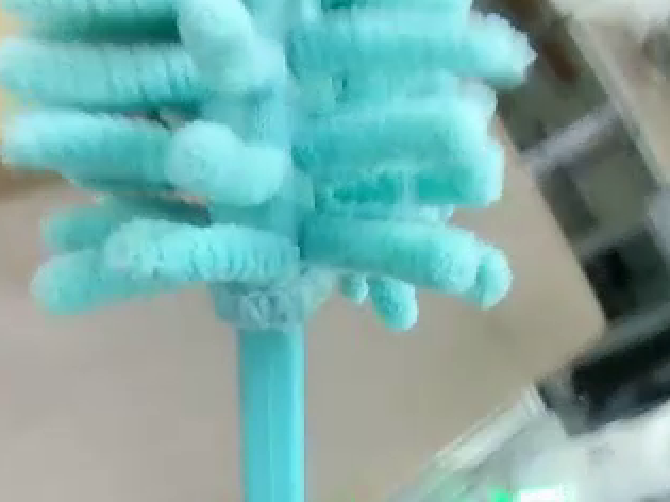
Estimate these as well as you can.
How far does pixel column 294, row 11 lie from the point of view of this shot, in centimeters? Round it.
~10 centimeters
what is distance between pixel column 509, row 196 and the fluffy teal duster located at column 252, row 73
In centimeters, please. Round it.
~108 centimeters
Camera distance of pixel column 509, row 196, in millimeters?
~1137 millimeters
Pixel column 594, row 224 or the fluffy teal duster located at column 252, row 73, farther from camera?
pixel column 594, row 224
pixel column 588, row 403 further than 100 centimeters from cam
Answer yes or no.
yes
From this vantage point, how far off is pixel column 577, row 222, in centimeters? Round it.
~302 centimeters
